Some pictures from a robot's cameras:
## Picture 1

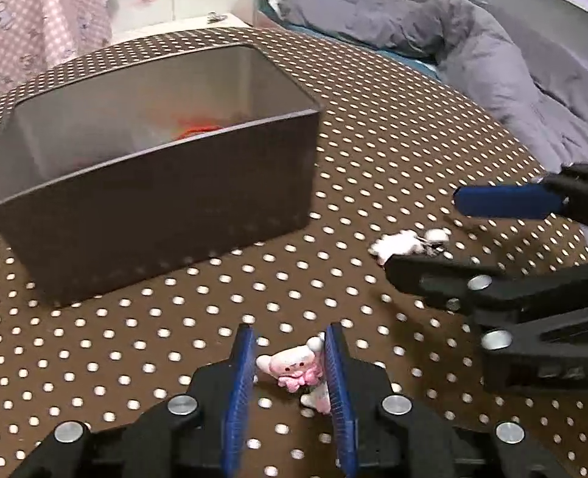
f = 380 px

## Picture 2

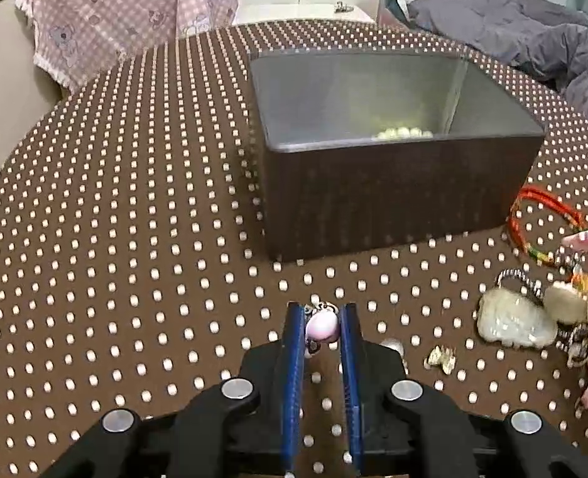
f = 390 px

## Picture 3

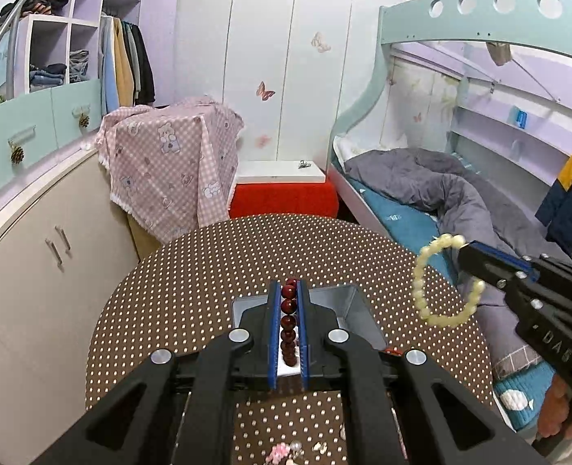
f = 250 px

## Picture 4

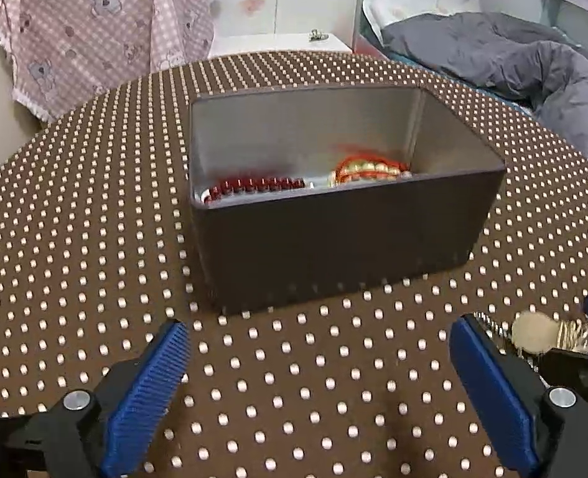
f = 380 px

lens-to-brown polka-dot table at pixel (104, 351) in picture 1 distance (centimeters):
13.9
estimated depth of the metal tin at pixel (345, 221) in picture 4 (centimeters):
15.0
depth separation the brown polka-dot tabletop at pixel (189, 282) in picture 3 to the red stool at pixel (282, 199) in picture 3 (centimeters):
116.8
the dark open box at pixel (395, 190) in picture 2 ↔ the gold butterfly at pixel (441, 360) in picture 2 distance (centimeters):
7.7
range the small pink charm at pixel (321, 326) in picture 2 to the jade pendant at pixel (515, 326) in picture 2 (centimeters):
10.1
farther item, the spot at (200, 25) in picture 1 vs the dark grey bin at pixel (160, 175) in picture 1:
spot at (200, 25) in picture 1
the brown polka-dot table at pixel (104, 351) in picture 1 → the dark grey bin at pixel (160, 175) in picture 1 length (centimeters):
7.8
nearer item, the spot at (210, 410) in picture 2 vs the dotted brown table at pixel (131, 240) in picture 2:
spot at (210, 410) in picture 2
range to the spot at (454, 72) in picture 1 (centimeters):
87.0
